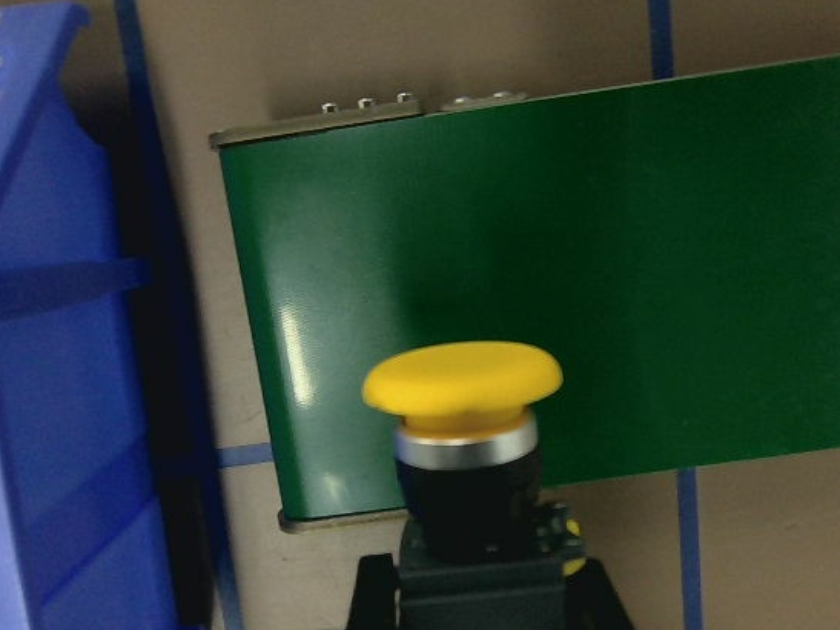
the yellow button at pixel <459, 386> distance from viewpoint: 0.142 m
